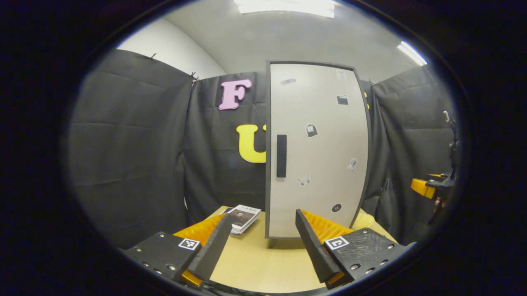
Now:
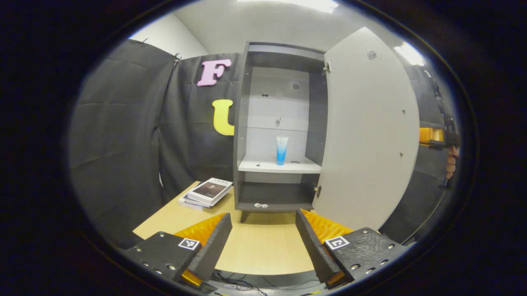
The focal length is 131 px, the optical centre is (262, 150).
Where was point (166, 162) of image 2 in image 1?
[191, 187]
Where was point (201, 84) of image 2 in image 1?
[222, 107]
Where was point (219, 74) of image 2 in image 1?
[240, 96]
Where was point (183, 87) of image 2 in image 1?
[205, 111]
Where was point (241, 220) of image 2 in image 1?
[269, 246]
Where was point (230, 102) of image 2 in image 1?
[255, 127]
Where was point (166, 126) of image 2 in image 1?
[190, 151]
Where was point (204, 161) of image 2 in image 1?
[231, 187]
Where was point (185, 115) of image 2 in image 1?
[210, 141]
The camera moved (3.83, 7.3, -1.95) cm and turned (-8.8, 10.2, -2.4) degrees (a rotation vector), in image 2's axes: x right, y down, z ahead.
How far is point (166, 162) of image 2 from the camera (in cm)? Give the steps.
Same point in image 1: (191, 187)
Lens distortion: too large to triangulate
Depth ~ 95.7 cm
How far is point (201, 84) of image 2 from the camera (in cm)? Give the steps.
Same point in image 1: (222, 107)
Lens distortion: too large to triangulate
Depth ~ 94.8 cm
